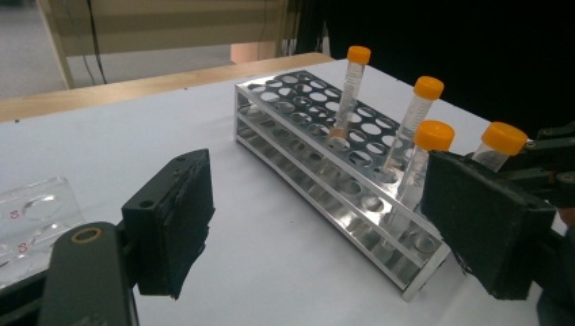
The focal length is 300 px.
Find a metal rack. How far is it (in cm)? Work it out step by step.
Pixel: (288, 102)
Endpoints: (312, 204), (391, 120)
Size in pixels = sqrt((391 - 312)^2 + (204 - 120)^2) = 115 px
Physical size: about 11.3 cm
Depth = focal length * physical size / size in pixels = 300 * 11.3 / 115 = 29.5 cm
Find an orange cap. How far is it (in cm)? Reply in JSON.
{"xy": [503, 137], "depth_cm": 16.7}
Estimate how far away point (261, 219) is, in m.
0.265
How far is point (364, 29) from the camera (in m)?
1.319
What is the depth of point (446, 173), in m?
0.090
